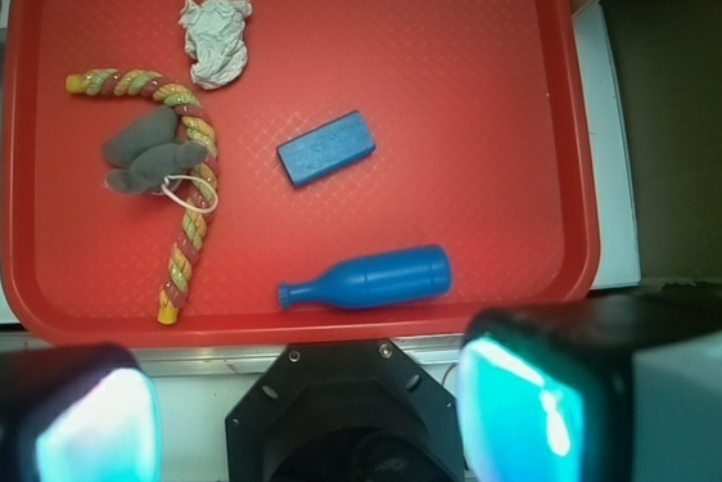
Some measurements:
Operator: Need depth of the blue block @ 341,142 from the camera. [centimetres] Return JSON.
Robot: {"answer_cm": 28.1}
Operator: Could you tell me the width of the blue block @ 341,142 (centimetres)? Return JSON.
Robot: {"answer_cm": 3.0}
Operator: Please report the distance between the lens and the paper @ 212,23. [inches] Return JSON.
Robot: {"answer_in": 11.2}
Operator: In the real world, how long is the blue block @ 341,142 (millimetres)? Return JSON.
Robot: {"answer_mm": 60}
